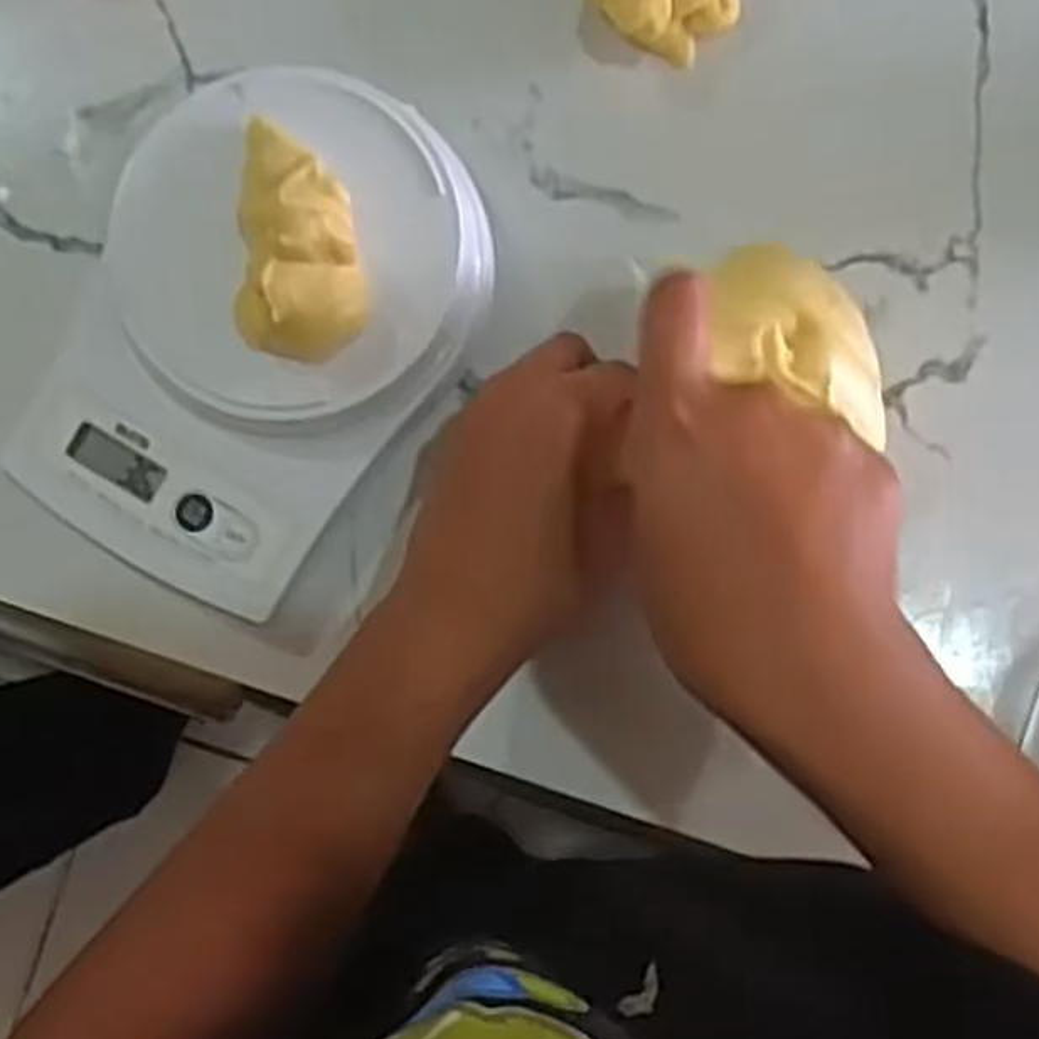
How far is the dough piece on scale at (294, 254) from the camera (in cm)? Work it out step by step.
Edges: (283, 130), (278, 357)
Actual size ~ 7.8 cm
Apparent size = sqrt((283 - 278)**2 + (357 - 130)**2) = 227 px
Focal length ~ 1270 px
Depth = focal length * actual size / apparent size = 1270 * 7.8 / 227 = 43.6 cm
